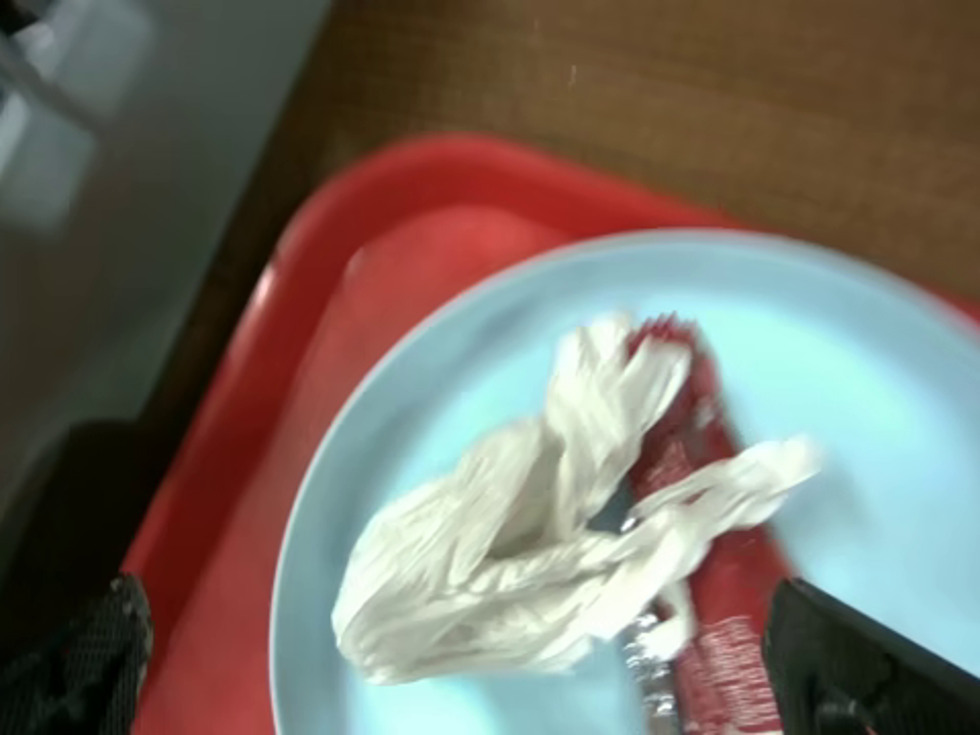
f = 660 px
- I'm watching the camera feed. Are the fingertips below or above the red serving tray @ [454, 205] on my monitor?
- below
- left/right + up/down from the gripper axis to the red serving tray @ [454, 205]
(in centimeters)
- left: 0.1 centimeters, then up: 3.5 centimeters
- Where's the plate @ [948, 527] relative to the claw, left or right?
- right
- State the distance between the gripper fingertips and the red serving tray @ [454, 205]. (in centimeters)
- 12.0 centimeters
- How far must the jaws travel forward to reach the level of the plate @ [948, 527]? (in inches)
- 1.8 inches
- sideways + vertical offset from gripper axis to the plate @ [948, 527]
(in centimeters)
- right: 11.0 centimeters, then down: 2.2 centimeters
